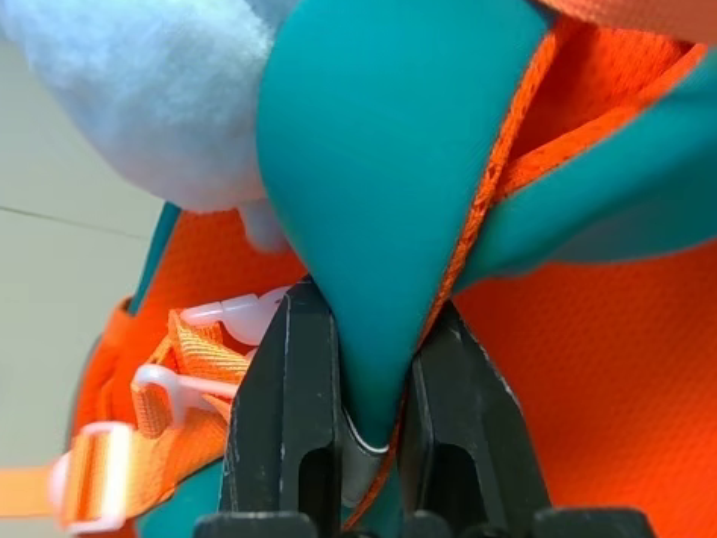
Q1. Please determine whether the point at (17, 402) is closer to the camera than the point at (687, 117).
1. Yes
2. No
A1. 2

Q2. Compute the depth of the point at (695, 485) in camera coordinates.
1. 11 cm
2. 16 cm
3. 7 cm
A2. 2

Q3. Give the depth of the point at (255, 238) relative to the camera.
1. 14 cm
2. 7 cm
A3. 1

